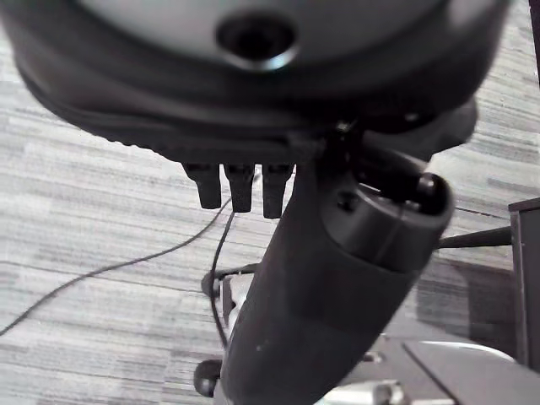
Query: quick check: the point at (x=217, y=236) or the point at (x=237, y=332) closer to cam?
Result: the point at (x=237, y=332)
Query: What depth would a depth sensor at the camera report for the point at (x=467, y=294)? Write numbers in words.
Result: sixty-nine centimetres
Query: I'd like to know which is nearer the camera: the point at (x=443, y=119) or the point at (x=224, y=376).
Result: the point at (x=443, y=119)
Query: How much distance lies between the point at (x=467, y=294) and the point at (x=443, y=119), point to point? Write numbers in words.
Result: eighty-three centimetres
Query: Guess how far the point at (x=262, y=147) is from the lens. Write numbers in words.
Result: six centimetres
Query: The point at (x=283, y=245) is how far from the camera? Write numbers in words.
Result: ten centimetres
